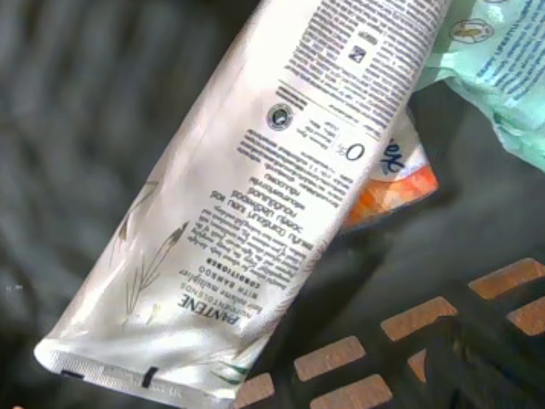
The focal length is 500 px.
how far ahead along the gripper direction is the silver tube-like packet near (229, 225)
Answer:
~2.2 inches.
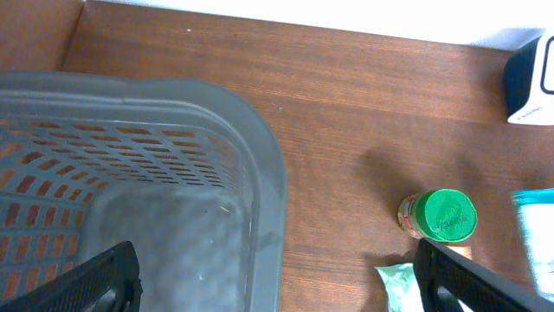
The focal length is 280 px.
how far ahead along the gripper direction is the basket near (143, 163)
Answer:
~7.9 inches.
